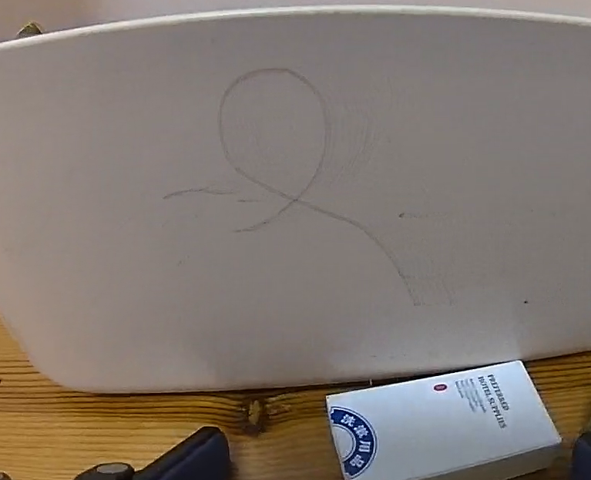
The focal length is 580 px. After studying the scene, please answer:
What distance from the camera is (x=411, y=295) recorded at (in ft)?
0.420

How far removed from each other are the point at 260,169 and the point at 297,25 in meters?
0.028

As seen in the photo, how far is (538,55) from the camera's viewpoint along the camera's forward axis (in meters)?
0.084

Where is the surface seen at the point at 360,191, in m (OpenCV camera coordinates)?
(0.012, -0.009, 0.106)

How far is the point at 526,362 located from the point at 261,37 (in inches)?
5.19

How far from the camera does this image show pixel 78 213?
0.356ft

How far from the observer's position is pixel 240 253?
117 millimetres

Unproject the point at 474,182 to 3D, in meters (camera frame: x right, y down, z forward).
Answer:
(0.033, -0.011, 0.104)

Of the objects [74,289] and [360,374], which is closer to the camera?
[74,289]

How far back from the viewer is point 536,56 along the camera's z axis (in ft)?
0.278

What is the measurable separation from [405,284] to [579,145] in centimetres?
4.9

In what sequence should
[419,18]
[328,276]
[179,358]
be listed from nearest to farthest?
[419,18], [328,276], [179,358]

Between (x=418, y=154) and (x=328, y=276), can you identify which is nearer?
(x=418, y=154)

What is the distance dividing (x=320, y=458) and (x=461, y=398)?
0.042m

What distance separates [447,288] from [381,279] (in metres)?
0.016

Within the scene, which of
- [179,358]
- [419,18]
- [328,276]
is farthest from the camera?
[179,358]

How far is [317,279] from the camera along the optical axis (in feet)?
0.402

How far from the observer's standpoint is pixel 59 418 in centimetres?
16.3

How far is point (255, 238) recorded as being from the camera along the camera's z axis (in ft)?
0.373

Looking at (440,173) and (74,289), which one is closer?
(440,173)

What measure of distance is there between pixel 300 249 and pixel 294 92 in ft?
0.119

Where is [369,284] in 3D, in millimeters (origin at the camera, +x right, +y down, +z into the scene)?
(16, 10, 125)

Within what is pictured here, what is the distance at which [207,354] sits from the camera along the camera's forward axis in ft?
0.468
